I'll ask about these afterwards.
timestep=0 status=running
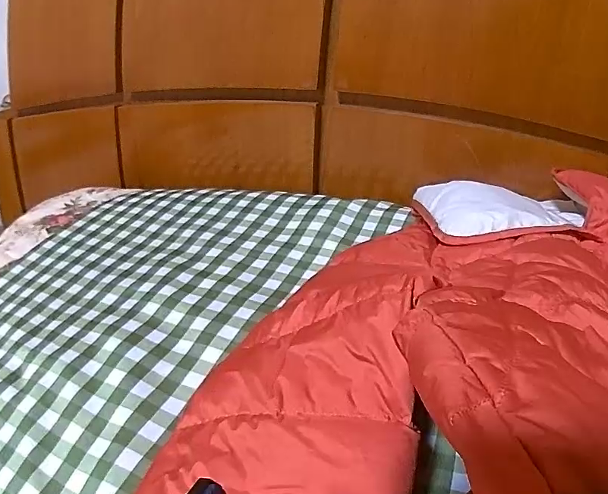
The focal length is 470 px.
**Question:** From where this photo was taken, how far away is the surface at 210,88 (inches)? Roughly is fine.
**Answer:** 27 inches

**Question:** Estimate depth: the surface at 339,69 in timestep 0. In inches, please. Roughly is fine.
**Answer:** 24 inches

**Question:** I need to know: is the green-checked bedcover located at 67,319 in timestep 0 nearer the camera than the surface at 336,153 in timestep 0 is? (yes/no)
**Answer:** Yes

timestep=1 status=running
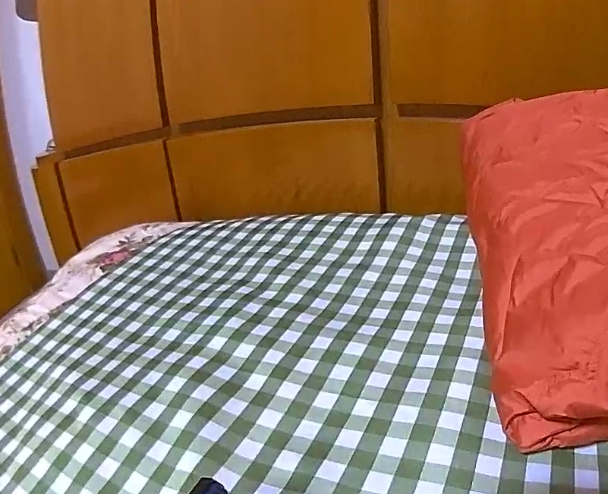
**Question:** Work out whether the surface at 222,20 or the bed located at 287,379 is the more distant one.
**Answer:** The surface at 222,20

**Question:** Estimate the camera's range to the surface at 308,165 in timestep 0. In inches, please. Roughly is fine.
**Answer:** 27 inches

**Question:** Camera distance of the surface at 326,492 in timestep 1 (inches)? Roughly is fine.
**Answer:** 9 inches

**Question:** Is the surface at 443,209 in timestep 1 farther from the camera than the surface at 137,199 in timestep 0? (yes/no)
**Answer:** No

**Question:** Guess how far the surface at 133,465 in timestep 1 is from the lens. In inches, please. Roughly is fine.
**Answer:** 11 inches

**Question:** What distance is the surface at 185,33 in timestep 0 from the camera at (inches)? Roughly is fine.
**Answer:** 26 inches

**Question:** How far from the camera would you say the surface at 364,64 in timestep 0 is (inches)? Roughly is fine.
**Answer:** 24 inches

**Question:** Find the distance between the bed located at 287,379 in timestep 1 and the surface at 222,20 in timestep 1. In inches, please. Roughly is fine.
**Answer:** 19 inches

